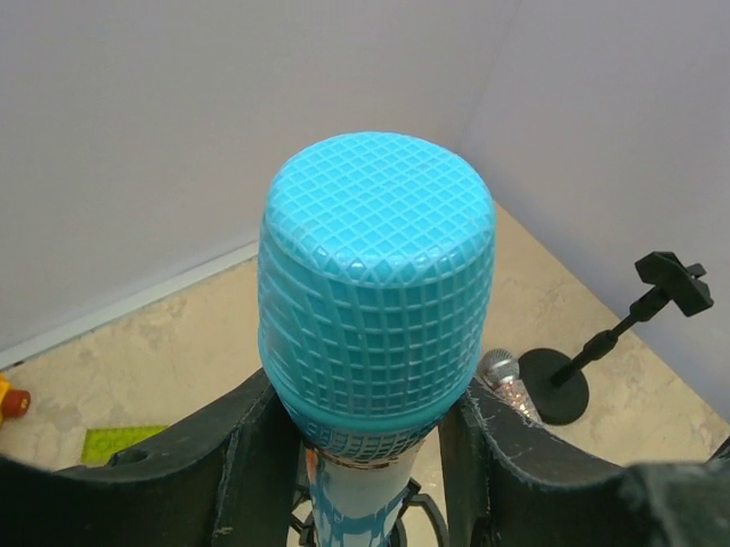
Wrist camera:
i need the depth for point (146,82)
Around 0.455 meters
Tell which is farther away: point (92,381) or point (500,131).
Point (500,131)
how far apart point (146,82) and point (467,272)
Around 0.470 meters
